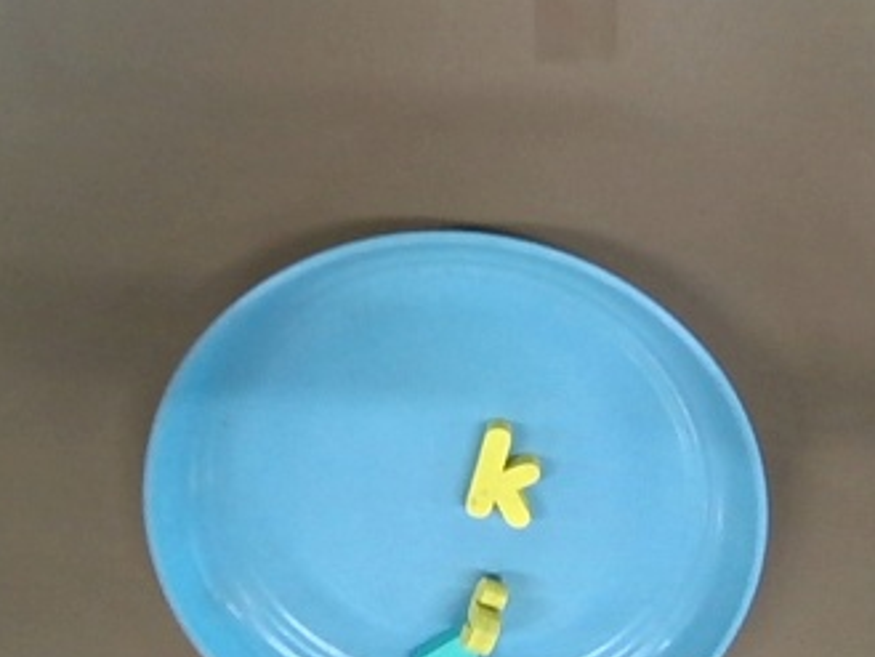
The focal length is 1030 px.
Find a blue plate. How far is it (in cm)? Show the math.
Pixel: (317, 549)
Opposite edges: (147, 505), (764, 505)
Size in the image = 764 - 147 = 617 px
Actual size ≈ 19.6 cm
Depth = focal length * actual size / size in the image = 1030 * 19.6 / 617 = 32.7 cm
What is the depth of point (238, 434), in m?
0.339
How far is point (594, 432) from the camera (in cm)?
33.5
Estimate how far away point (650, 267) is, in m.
0.322
